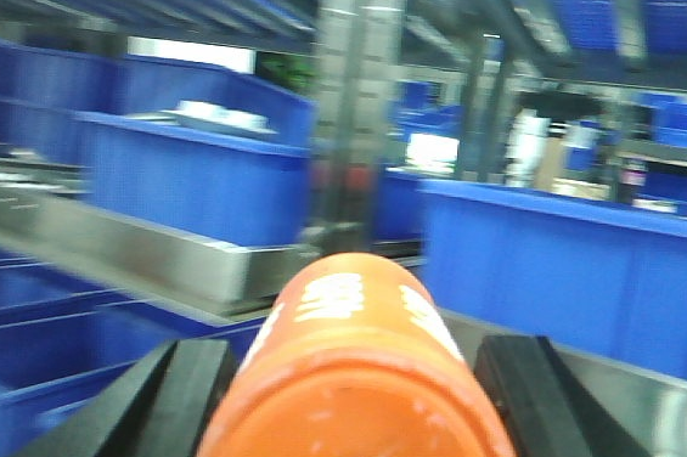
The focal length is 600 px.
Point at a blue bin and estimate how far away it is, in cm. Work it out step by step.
Pixel: (641, 287)
Edge pixels: (565, 343), (596, 202)
Size in the image = √((596 − 565)² + (343 − 202)²) = 144 px
Real size ≈ 15.2 cm
Depth = focal length × real size / size in the image = 600 × 15.2 / 144 = 63.3 cm
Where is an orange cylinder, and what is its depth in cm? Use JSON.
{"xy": [354, 417], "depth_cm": 8.1}
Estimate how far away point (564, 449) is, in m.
0.08
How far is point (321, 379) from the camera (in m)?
0.08
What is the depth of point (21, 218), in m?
1.02
